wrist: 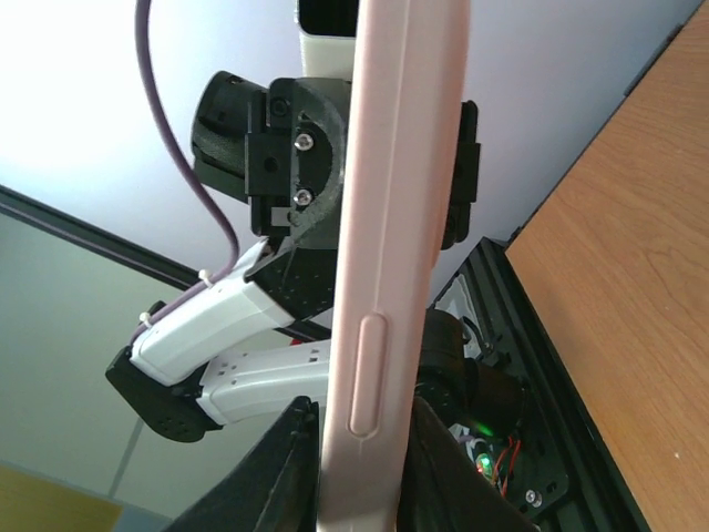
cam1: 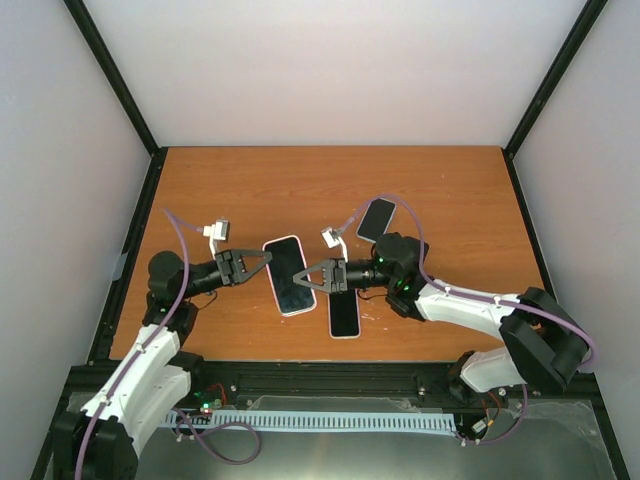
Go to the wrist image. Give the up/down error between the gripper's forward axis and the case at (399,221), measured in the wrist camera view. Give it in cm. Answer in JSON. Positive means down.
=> {"down_cm": -4.9}
